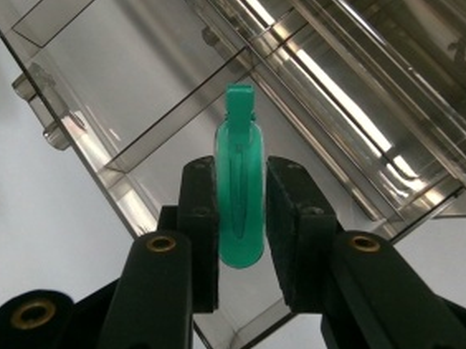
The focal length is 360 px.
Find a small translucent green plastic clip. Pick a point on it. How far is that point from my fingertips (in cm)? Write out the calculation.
Where the fingertips would meet: at (240, 189), depth ≈ 11.2 cm
Small translucent green plastic clip: at (238, 136), depth ≈ 9.5 cm
Ahead = object depth − fingertip depth = 9.5 − 11.2 = -1.7 cm
Right of the fingertips ≈ -0.2 cm
Down from the fingertips ≈ -1.5 cm
Straight-line distance = √(ahead² + right² + down²) = √((-1.7)² + (-0.2)² + (-1.5)²) = 2.3 cm
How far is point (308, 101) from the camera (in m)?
0.199
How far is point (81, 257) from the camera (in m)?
0.209
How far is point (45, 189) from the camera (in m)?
0.220
